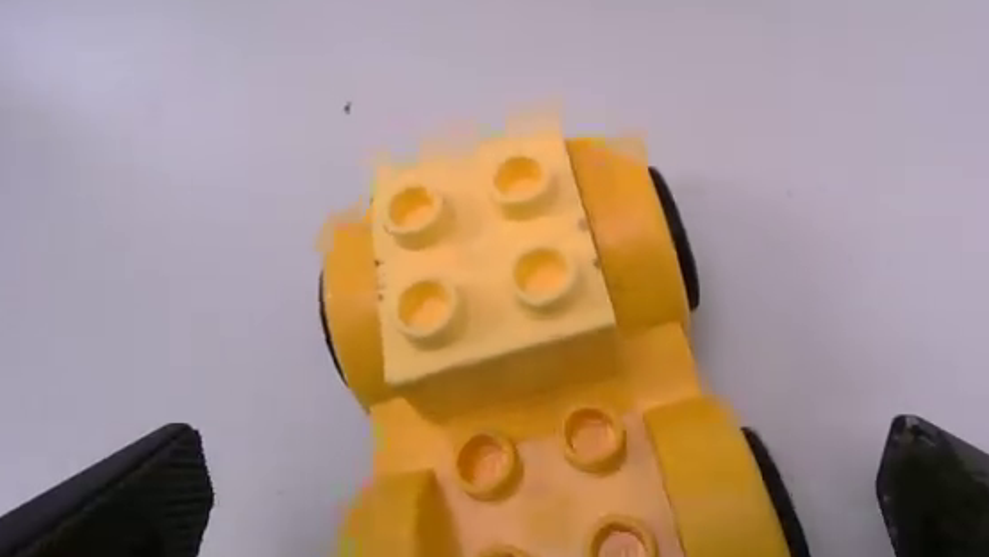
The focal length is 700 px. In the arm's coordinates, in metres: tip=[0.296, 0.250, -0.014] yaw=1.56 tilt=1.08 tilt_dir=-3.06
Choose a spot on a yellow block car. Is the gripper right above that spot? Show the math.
Yellow block car: at (500, 345)
Going straight down, the gripper lands at: (543, 462)
Gap right in the picture: about -0.003 m
Gap up in the picture: about 0.011 m
Picture right, in the arm's axes = (cos(yaw), sin(yaw)) = (cos(1.56), sin(1.56)) = (0.011, 1.000)
Picture up, in the arm's axes = (-sin(yaw), cos(yaw)) = (-1.000, 0.011)
Move = gap right * picture right + gap up * picture up = -0.003 * (0.011, 1.000) + 0.011 * (-1.000, 0.011) = (-0.011, -0.003) m
New position = tip + move = (0.296, 0.250) + (-0.011, -0.003) = (0.285, 0.247) m
Distance to move = sqrt((-0.011)^2 + (-0.003)^2) = 0.011 m
Lined up (within 0.02 m)? 0.011 < 0.02, so yes
